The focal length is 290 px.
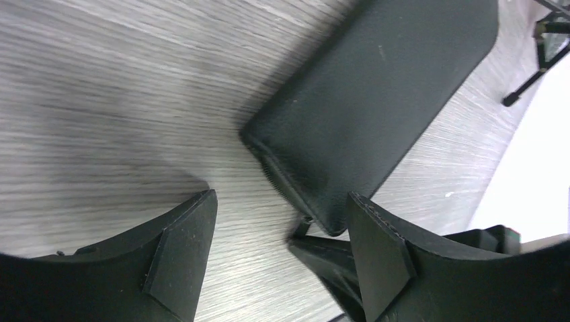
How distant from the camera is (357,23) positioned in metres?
0.162

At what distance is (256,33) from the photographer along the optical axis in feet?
0.438

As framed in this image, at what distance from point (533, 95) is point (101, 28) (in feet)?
2.549

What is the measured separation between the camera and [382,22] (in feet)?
0.561

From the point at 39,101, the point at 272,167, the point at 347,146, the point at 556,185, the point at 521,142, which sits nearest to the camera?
the point at 39,101

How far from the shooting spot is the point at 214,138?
140 mm

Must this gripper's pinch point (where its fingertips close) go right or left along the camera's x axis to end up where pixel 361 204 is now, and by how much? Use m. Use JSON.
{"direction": "right", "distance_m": 0.035}

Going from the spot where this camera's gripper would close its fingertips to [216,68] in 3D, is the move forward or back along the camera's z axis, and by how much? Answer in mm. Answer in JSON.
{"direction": "back", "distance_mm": 22}

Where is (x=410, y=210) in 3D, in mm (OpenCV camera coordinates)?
(158, 63, 365)

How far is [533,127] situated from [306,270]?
68.0 cm

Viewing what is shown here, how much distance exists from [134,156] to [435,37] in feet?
0.678

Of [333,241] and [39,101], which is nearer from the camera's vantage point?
[39,101]

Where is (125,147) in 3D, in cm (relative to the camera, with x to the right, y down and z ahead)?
(-6.3, -0.5, 11.5)

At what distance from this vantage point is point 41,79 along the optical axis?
91 mm

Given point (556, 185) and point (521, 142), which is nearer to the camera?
point (556, 185)

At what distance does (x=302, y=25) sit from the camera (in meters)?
0.148

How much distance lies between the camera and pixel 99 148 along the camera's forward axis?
109 millimetres

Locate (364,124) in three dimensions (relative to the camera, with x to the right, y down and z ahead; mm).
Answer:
(51, -24, 186)

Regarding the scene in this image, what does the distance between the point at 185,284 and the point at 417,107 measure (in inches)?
7.71

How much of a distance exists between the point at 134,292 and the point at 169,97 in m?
0.077

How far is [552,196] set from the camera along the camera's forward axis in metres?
0.612

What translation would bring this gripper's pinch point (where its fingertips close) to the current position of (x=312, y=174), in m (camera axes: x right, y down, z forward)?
(0.020, -0.011, 0.021)

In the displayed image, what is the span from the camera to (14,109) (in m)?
0.089

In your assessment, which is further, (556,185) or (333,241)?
(556,185)

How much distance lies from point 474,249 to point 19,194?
0.142 metres

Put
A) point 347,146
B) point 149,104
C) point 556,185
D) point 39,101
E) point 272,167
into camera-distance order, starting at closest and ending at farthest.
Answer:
1. point 39,101
2. point 149,104
3. point 272,167
4. point 347,146
5. point 556,185

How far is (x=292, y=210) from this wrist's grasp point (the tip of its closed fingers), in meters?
0.056
